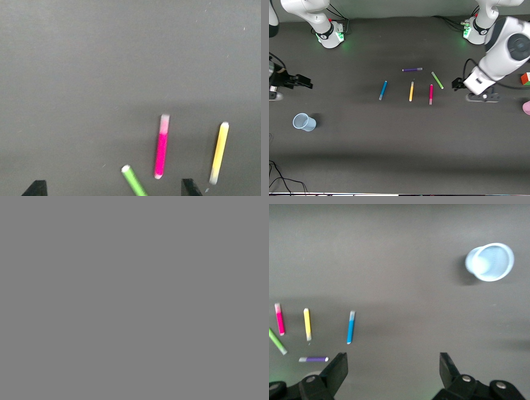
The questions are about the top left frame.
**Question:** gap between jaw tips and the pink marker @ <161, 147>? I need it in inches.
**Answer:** 13 inches

